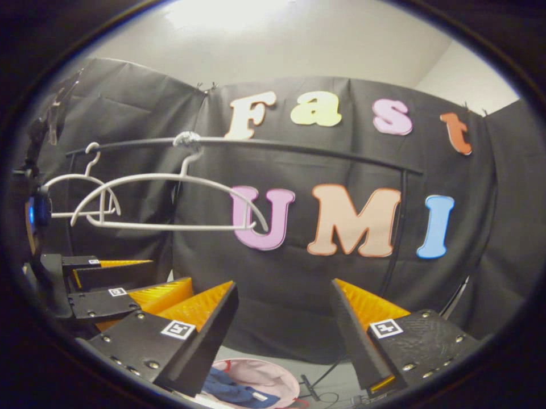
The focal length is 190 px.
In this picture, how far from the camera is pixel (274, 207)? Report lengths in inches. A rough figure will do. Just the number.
28
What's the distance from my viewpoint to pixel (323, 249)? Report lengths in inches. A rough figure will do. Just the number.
25
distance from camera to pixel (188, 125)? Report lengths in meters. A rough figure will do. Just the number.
0.88
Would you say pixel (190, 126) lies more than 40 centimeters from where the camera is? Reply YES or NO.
YES
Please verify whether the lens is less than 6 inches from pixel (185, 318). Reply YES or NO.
YES
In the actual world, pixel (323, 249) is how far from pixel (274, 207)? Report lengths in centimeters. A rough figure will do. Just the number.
27
